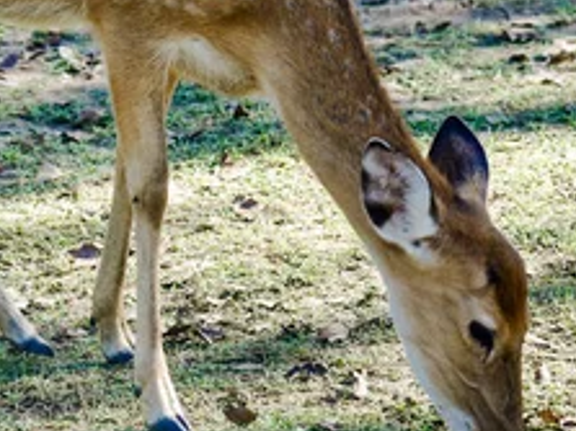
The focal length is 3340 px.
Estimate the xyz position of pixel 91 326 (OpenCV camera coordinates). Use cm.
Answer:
(-73, 41, 1244)

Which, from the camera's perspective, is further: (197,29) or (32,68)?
(32,68)

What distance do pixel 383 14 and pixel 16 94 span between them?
93.5 inches

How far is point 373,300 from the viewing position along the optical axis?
12.6 m

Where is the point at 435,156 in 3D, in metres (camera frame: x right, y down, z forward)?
(0.48, -0.19, 10.86)

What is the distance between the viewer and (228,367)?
11.7 metres

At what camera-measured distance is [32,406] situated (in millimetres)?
11280

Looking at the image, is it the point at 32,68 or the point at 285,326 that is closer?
the point at 285,326

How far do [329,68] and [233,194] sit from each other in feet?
11.5

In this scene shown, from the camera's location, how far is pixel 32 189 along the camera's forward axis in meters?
14.4

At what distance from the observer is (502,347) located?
10.1 m

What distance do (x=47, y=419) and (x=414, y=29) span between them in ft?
21.5

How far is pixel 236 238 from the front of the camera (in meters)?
13.5

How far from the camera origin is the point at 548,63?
1640 centimetres

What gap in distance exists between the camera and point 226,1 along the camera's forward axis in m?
10.9

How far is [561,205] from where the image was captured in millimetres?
13805

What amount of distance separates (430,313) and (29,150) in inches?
198

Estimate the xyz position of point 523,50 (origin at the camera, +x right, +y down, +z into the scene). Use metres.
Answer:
(1.18, -0.83, 16.78)

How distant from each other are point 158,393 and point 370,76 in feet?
4.09

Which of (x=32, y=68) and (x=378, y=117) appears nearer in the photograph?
(x=378, y=117)

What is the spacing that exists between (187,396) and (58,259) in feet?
6.86
